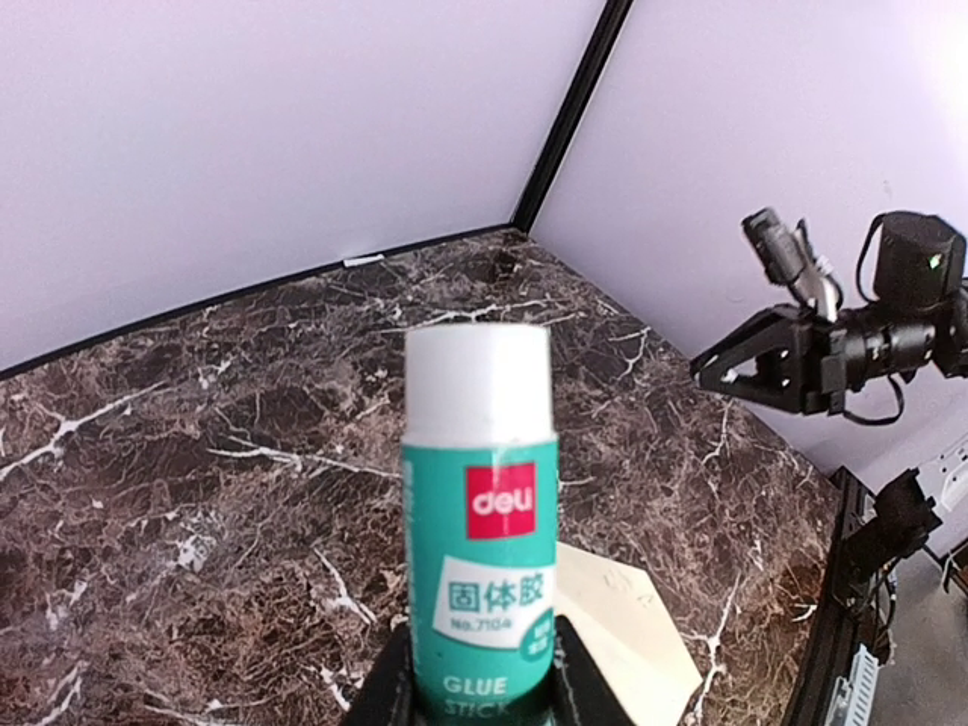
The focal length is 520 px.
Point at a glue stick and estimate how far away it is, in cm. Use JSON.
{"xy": [478, 439], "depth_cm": 6.6}
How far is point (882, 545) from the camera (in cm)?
47.5
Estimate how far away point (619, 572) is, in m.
0.39
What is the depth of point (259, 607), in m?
0.31
